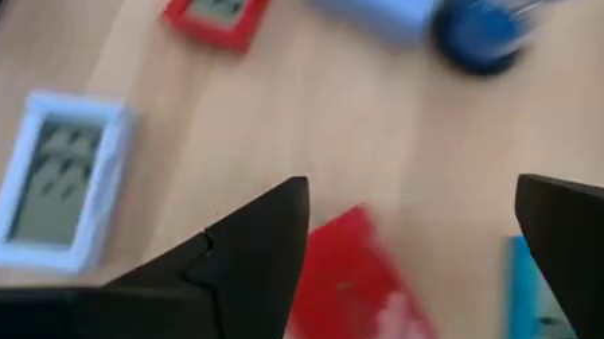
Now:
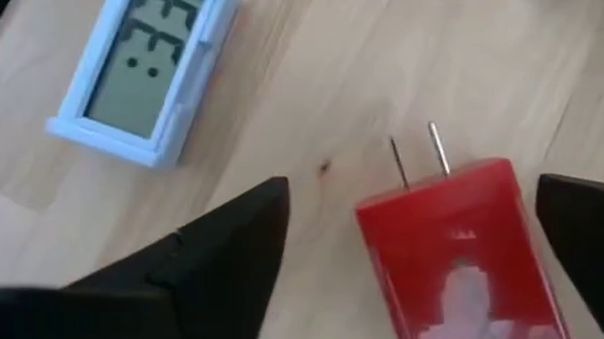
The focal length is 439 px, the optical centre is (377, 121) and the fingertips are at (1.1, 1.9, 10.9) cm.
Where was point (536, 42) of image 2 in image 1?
[380, 103]
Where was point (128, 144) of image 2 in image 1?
[53, 254]
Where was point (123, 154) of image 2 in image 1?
[49, 263]
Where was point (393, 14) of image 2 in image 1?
[267, 101]
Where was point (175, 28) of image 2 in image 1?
[82, 152]
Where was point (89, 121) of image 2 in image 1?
[14, 244]
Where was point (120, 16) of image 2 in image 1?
[32, 153]
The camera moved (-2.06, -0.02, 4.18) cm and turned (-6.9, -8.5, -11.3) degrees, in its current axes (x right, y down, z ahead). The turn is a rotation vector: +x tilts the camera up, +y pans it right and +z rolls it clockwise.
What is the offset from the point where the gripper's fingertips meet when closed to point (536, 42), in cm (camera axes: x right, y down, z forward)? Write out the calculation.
Same point in image 1: (380, 103)
Lens distortion: small
With the camera's turn undone = (380, 103) rotated by (6.9, 8.5, 11.3) degrees = (455, 57)
Disparity in x = 455 - 536 = -81 px
Pixels from centre = 455 - 377 = 78 px
Depth = (focal length · move right - pixels from centre · move ahead) / disparity = (439 · (-2.06) - 78 · 4.18) / (-81) = (-904.34 - 326.04) / (-81) = -1230.38 / (-81) = 15.2 cm
Right of the camera = (x - centre x) · depth / focal length = (536 - 377) · 15.2 / 439 = 5.5 cm
Down from the camera = (y - centre y) · depth / focal length = (42 - 121) · 15.2 / 439 = -2.7 cm
Offset = (right, down, depth) - fingertips = (5.5, -2.7, 15.2) - (1.1, 1.9, 10.9) = (4.4, -4.6, 4.3) cm
Is that point where the fingertips would close? no
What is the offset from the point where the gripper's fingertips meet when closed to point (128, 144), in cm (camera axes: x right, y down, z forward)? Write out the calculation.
Same point in image 1: (53, 254)
Lens distortion: small, but the parallax is too slight for a reliable depth
Depth by eye ≈ 13.0 cm
Right of the camera = (x - centre x) · depth / focal length = (128 - 377) · 13.0 / 439 = -7.4 cm
Down from the camera = (y - centre y) · depth / focal length = (144 - 121) · 13.0 / 439 = 0.7 cm
Offset = (right, down, depth) - fingertips = (-7.4, 0.7, 13.0) - (1.1, 1.9, 10.9) = (-8.5, -1.2, 2.1) cm
Is that point where the fingertips would close? no
